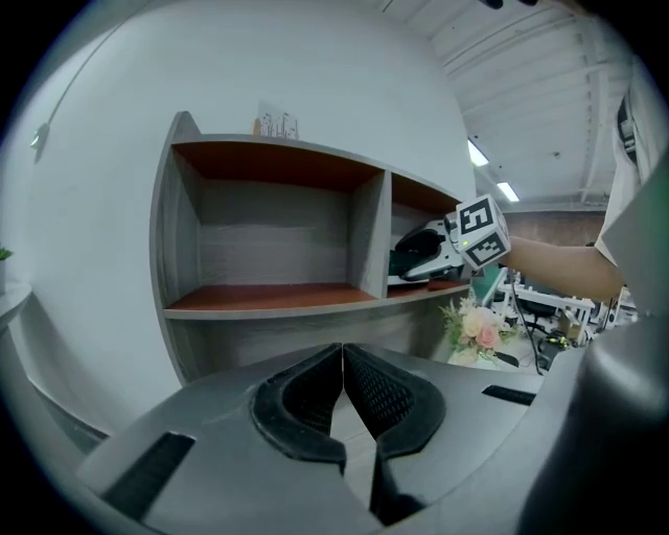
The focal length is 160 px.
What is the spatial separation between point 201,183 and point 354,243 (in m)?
0.326

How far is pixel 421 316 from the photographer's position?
502mm

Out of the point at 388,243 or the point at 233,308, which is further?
the point at 388,243

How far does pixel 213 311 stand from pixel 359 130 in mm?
486

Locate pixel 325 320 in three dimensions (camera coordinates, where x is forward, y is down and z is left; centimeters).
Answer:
(36.1, 12.6, 2.8)

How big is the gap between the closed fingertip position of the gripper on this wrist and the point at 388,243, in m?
0.178

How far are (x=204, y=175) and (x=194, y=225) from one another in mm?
92

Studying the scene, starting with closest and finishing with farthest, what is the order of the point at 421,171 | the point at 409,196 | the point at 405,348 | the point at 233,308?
the point at 233,308 < the point at 409,196 < the point at 421,171 < the point at 405,348

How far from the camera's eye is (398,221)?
40.1 centimetres

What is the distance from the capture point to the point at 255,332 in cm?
30.1

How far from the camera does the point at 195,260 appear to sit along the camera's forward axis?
0.233 metres

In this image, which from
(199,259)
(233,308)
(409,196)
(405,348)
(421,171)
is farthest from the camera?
(405,348)

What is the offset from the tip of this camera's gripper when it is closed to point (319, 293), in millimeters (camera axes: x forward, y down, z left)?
(162, -8, 40)

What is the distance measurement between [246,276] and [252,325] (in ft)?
0.346

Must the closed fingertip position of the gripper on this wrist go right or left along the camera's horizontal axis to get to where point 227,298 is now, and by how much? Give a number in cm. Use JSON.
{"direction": "left", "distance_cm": 17.1}

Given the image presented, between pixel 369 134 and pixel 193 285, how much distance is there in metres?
0.526

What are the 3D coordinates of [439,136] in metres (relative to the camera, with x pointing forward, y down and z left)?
(0.443, -0.509, -0.395)

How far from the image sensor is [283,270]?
309 millimetres

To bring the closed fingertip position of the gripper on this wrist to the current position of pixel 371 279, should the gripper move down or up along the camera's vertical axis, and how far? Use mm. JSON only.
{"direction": "up", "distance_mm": 31}

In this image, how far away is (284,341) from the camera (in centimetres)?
32.9

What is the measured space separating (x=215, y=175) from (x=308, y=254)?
0.235 metres

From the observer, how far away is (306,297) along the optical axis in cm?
24.7

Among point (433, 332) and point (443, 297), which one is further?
point (433, 332)

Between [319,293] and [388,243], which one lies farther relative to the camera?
[319,293]

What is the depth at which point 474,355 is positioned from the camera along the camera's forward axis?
0.230 metres

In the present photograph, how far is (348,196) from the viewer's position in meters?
0.338

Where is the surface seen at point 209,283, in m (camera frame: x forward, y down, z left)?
(0.255, 0.032, 0.246)
